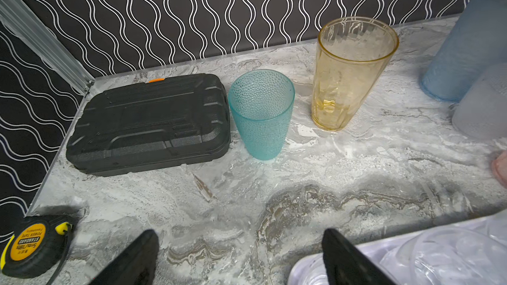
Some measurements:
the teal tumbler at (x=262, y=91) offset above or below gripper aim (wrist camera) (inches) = 0.4 up
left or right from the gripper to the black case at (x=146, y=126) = left
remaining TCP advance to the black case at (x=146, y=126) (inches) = 8.0
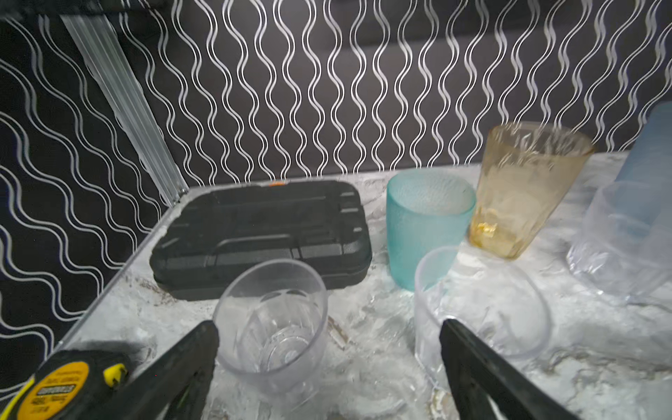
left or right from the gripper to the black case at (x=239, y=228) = left
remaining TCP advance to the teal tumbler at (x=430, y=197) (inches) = 6.5
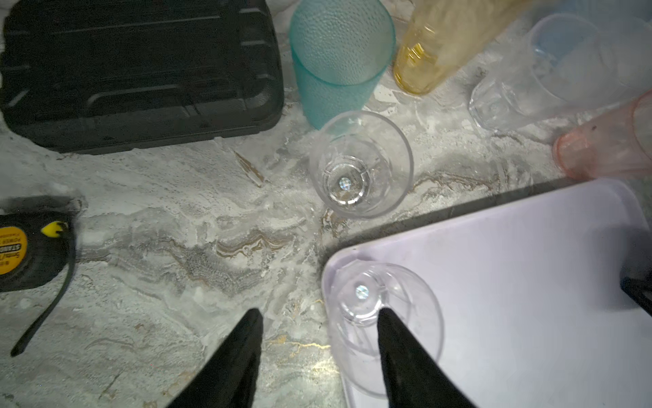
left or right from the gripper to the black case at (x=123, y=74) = left
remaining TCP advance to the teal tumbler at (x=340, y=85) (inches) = 4.5
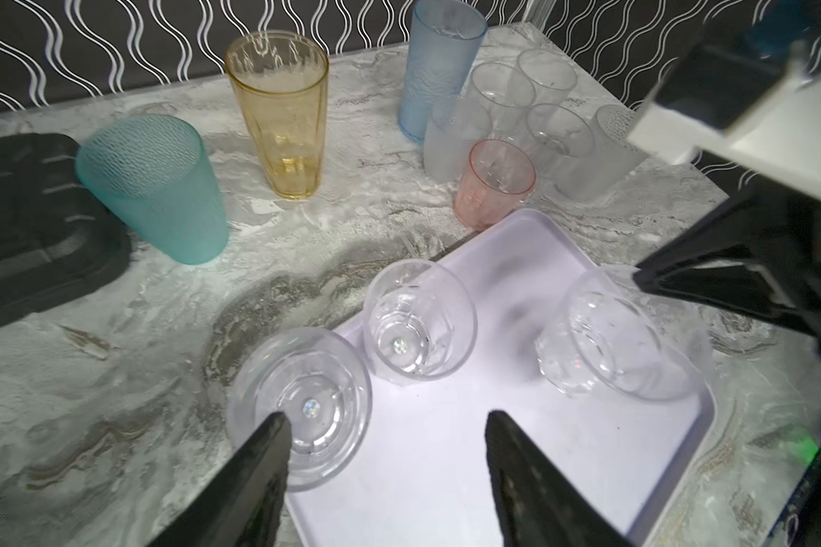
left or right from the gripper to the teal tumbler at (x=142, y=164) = left
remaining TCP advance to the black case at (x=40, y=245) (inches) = 5.7
